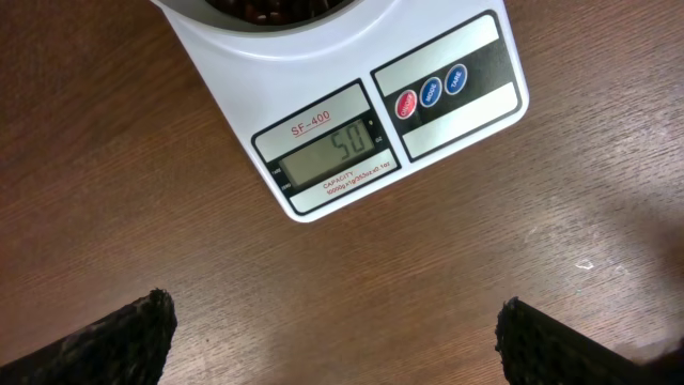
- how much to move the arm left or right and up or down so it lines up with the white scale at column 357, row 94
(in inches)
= right: 0.3 / up: 1.5
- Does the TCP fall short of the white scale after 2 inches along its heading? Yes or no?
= Yes
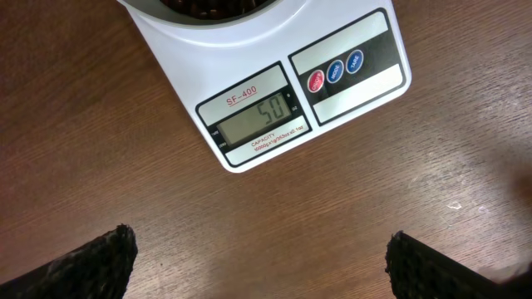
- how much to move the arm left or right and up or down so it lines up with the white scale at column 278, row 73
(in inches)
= right: 0.3 / up: 1.5
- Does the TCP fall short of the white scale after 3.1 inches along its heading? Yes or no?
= Yes
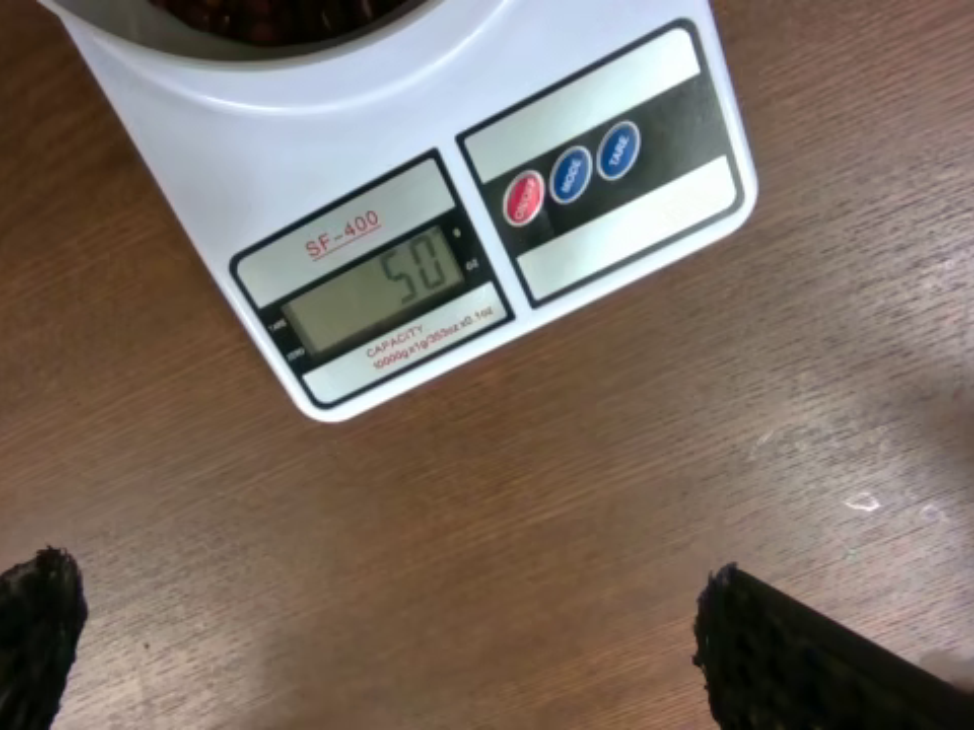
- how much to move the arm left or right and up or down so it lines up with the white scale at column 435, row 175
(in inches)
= right: 0.4 / up: 1.5
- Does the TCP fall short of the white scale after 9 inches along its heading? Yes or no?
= No
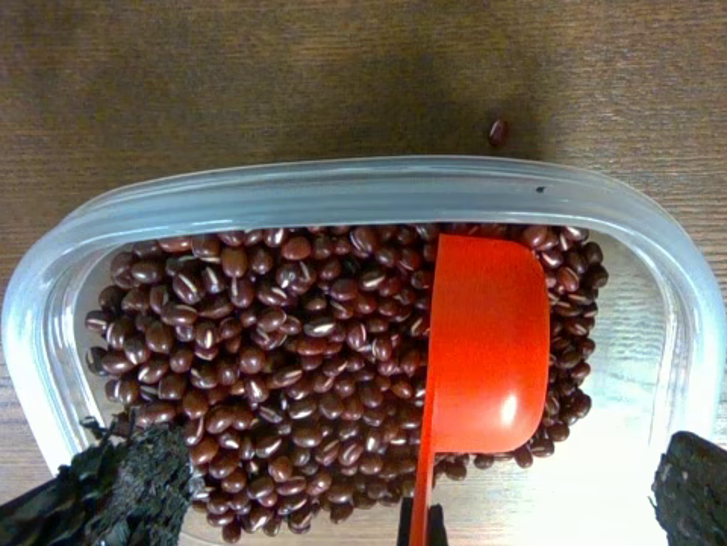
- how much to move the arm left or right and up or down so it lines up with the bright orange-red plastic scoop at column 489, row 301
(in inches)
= right: 0.5 / up: 0.7
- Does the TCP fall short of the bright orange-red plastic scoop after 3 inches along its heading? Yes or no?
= No
